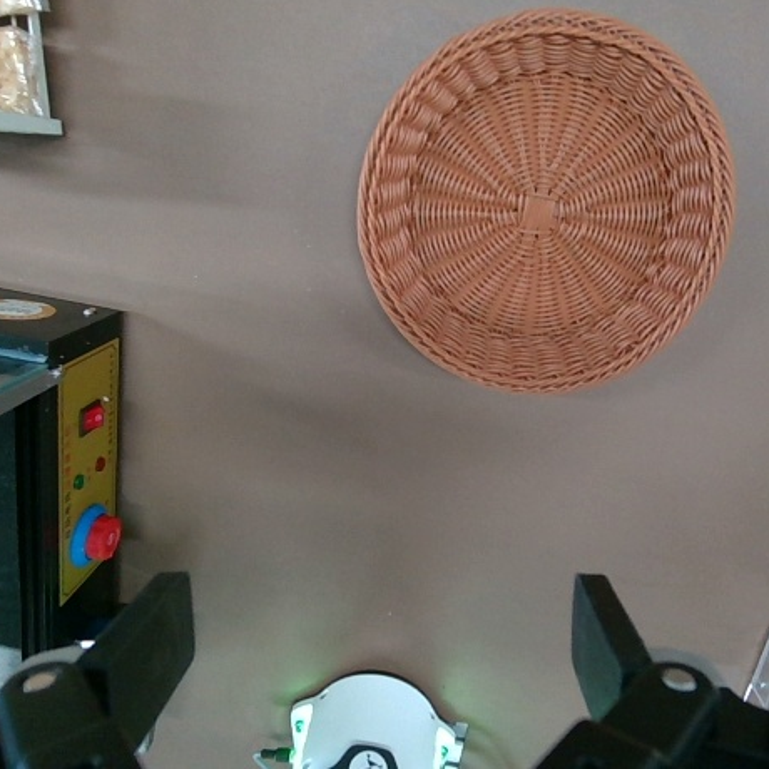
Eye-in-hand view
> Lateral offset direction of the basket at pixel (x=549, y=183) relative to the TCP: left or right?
right
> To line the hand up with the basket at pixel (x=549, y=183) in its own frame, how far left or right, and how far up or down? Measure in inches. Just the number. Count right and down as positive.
4.3, -5.8
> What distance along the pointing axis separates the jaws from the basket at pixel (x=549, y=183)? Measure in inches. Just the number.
16.0
